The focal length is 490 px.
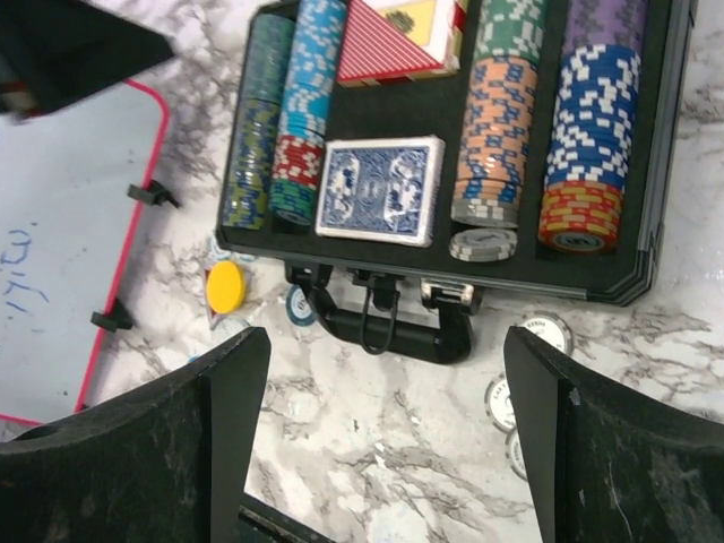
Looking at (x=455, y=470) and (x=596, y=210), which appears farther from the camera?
(x=455, y=470)

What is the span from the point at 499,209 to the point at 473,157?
3.2 cm

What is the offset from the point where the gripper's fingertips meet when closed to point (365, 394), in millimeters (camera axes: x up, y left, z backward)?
(-75, 4, -230)

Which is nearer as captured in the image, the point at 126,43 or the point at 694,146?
the point at 694,146

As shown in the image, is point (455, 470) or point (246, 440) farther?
point (455, 470)

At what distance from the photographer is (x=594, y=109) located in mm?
229

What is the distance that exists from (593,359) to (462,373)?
8.7 cm

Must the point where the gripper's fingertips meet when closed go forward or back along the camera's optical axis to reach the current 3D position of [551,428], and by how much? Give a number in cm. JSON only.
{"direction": "back", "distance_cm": 5.0}

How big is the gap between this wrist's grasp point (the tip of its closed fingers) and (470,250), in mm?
131

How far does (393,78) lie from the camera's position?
320mm

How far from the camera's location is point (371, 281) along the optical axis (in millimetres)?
322

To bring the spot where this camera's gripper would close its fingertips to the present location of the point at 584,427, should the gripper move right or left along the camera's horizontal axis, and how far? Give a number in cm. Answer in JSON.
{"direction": "right", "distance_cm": 3.0}

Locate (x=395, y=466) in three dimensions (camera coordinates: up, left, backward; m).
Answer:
(-0.143, -0.025, -0.356)

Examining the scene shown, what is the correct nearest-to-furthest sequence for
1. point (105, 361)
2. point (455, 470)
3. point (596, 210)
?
point (596, 210), point (455, 470), point (105, 361)

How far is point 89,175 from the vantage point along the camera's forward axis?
1.731ft

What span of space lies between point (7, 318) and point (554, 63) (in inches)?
23.66

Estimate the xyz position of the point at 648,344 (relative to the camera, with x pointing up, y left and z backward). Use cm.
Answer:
(-4.1, -16.2, -26.2)

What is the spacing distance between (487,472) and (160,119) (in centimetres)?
45.2

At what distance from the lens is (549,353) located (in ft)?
0.372

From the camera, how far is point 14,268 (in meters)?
0.549

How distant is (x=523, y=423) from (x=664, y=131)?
185 millimetres

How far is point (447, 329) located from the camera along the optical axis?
0.306 metres

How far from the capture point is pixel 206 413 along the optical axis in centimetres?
10.5

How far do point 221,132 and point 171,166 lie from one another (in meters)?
0.089

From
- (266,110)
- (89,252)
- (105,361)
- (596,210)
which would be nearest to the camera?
(596,210)

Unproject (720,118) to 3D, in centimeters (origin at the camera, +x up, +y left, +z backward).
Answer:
(8.4, -19.7, -25.2)

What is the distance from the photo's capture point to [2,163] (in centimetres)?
51.4
